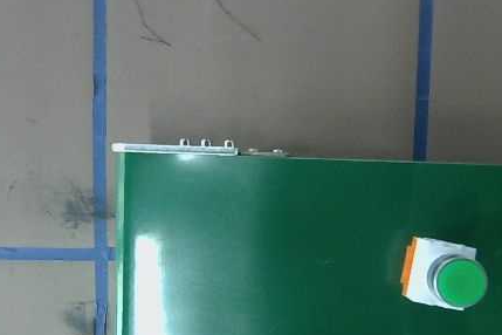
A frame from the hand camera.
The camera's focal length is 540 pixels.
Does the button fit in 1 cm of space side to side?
no

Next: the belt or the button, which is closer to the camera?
The button is closer to the camera.

